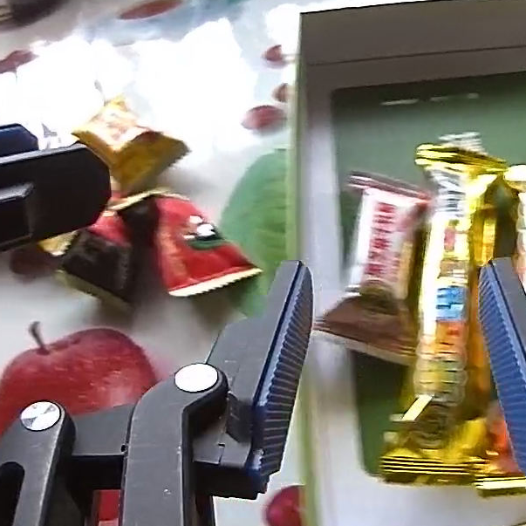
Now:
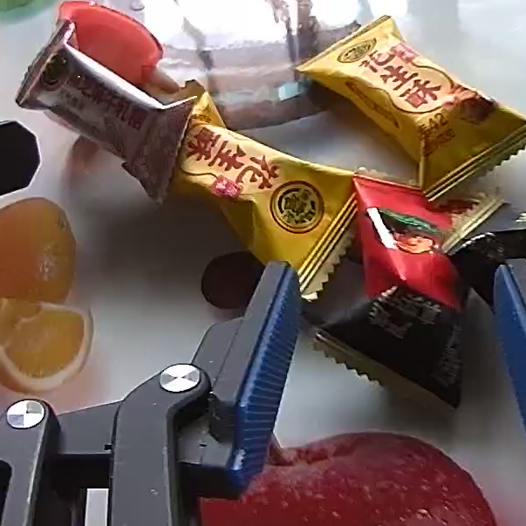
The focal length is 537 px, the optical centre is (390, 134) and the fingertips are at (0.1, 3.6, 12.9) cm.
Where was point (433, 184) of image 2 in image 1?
[124, 185]
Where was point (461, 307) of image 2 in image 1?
[128, 245]
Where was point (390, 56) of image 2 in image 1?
[111, 115]
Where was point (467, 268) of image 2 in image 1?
[130, 222]
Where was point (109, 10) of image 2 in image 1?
out of view
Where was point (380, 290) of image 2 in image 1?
[83, 237]
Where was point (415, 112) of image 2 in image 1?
[114, 144]
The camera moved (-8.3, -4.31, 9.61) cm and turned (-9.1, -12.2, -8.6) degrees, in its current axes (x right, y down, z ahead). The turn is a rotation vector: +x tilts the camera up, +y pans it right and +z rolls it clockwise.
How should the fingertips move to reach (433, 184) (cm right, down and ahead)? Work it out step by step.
In image 1: (124, 185)
Lens distortion: too large to triangulate
Depth ≈ 14.9 cm
Right of the camera = (x - centre x) * depth / focal length = (433 - 390) * 14.9 / 537 = 1.2 cm
Down from the camera = (y - centre y) * depth / focal length = (184 - 134) * 14.9 / 537 = 1.4 cm
From the fingertips = (right, down, depth) - fingertips = (1.2, 1.4, 14.9) - (0.1, 3.6, 12.9) = (1.1, -2.2, 2.0) cm
Between the fingers? no
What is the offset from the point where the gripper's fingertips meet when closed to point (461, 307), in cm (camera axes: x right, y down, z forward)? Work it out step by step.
In image 1: (128, 245)
Lens distortion: too large to triangulate
Depth ≈ 12.5 cm
Right of the camera ≈ 1.7 cm
Down from the camera ≈ 4.2 cm
From the fingertips = (right, down, depth) - fingertips = (1.7, 4.2, 12.5) - (0.1, 3.6, 12.9) = (1.6, 0.6, -0.4) cm
Between the fingers? yes
